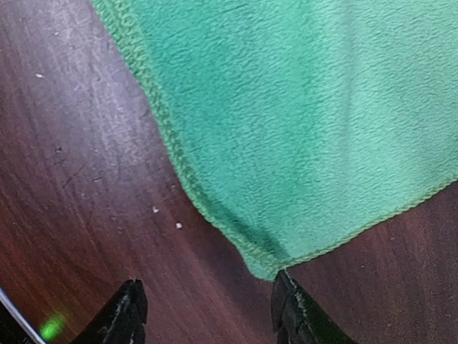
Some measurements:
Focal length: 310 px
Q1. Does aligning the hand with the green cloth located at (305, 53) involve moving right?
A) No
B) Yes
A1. B

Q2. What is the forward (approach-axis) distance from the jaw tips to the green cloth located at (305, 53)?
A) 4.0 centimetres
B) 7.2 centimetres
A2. A

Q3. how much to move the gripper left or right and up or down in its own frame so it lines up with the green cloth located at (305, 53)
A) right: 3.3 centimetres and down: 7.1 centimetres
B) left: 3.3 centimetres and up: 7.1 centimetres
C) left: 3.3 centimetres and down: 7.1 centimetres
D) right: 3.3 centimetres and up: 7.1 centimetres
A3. D

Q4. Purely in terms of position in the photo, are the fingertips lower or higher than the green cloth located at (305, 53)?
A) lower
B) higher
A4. A

